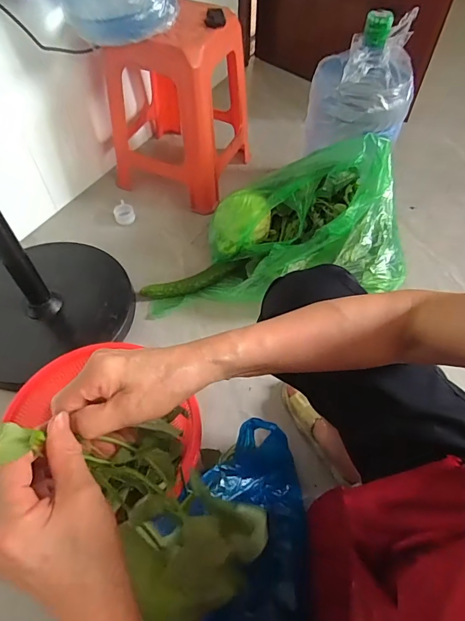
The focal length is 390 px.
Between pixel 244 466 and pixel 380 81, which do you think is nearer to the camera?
pixel 244 466

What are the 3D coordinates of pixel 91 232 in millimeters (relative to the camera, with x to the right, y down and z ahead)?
(-392, -216, 1090)

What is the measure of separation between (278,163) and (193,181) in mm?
468

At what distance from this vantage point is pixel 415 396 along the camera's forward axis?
0.423 m

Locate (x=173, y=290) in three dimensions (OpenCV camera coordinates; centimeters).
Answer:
(-14.8, -5.1, 97.9)

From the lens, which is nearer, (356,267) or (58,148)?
(356,267)

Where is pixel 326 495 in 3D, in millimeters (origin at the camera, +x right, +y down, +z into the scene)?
(176, 345, 733)

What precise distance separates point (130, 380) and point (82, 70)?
0.999 meters

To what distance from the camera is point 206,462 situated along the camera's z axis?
0.714 metres

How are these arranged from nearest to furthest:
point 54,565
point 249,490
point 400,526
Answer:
point 54,565 < point 400,526 < point 249,490

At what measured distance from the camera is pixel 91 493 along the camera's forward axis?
0.258 meters

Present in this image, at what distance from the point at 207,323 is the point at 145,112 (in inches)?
30.78

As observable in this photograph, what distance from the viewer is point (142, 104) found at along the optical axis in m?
1.252

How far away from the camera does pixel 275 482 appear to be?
746 mm

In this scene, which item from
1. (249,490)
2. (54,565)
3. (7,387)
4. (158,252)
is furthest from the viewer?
(158,252)

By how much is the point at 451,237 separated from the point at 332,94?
569 millimetres

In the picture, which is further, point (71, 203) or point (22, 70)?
point (71, 203)

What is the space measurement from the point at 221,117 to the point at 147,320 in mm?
756

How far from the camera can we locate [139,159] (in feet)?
3.674

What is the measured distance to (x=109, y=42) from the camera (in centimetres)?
89.2

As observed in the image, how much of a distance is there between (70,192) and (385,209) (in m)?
0.878

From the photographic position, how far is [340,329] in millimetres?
362

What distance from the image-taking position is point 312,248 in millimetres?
867
